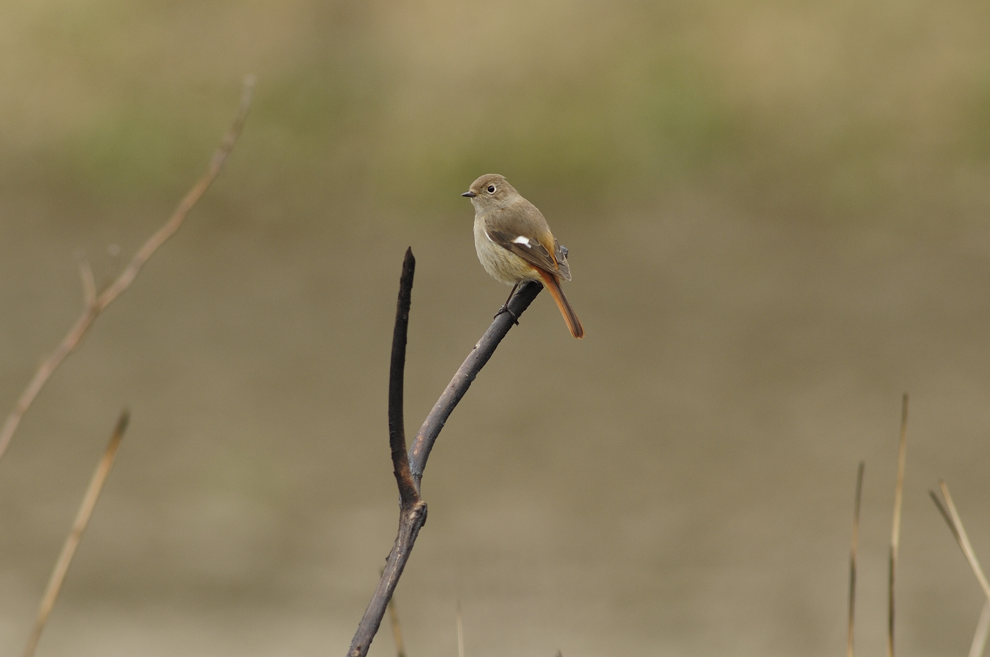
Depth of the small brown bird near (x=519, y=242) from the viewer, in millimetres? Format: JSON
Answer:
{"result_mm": 1048}
